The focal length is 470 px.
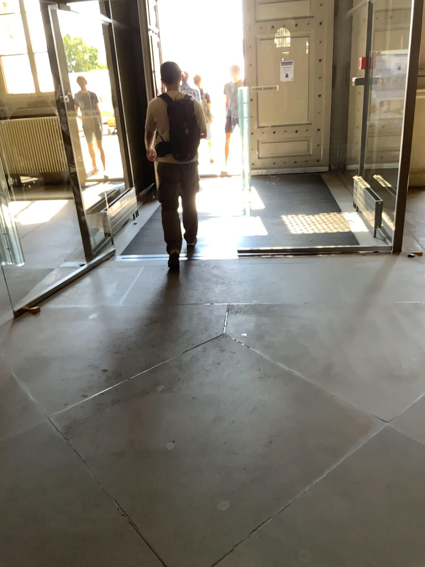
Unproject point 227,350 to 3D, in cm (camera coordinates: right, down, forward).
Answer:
(11, 47, 306)

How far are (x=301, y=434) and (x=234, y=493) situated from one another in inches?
18.8

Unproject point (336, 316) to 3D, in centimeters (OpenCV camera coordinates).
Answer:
(89, 28, 336)

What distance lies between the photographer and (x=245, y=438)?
231cm

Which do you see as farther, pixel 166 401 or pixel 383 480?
pixel 166 401

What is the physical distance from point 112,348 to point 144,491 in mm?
1265

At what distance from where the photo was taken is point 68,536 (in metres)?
1.87

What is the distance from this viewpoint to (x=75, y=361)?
9.98ft

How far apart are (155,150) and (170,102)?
1.54 ft

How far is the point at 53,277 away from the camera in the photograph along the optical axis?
14.2 ft

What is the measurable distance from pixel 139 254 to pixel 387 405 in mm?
3039

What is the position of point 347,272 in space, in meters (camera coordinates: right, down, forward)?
(1.17, -0.04, 4.09)

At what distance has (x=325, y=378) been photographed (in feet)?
8.85

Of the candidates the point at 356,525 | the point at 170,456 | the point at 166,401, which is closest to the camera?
the point at 356,525

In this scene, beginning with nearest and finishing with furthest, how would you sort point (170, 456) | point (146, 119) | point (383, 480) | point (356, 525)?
point (356, 525) < point (383, 480) < point (170, 456) < point (146, 119)

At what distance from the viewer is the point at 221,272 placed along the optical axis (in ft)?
13.9

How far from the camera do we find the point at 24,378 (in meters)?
2.90

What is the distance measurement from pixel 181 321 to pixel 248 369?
788 mm

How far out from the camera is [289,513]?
1896 mm

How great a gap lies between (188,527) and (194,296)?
211cm

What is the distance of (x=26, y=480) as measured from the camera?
7.02 ft

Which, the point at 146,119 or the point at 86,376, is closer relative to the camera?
the point at 86,376
